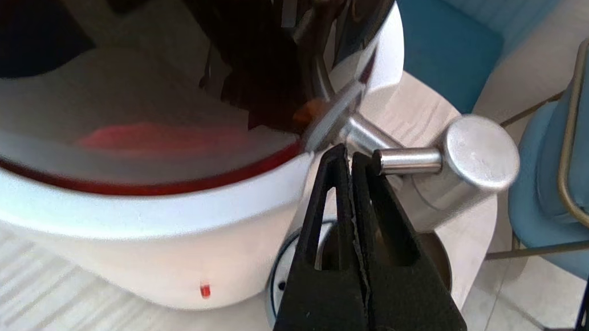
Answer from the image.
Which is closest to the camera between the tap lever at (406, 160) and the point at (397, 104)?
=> the tap lever at (406, 160)
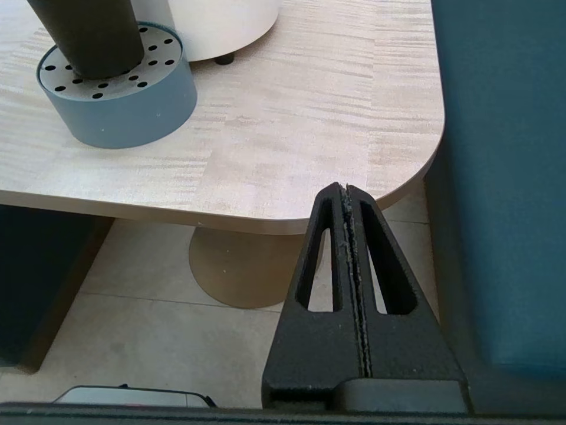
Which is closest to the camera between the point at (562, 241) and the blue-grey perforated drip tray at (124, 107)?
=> the blue-grey perforated drip tray at (124, 107)
